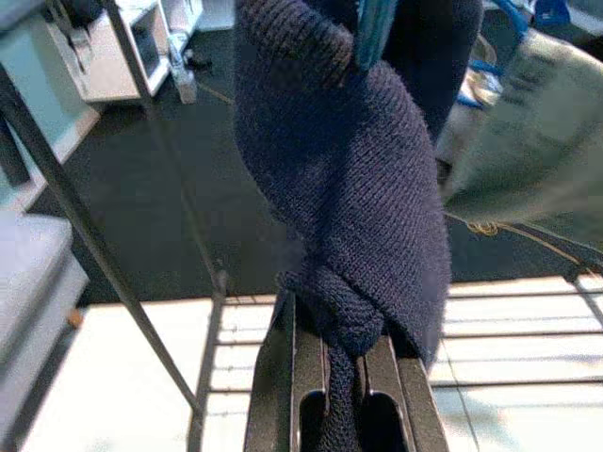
### What distance separates pixel [395, 432] from the camera? Use mm.
65 mm

### Which one's further back, pixel [87, 350] or pixel [312, 56]?
pixel [87, 350]

### For my depth test, please say which of pixel [274, 415] and pixel [187, 430] is the farther object.
pixel [187, 430]

### Which is further off, pixel [266, 40] or pixel [86, 312]?
pixel [86, 312]

### Using depth, how far is pixel [395, 432] from pixel [87, 350]? Use mm.
1080 mm

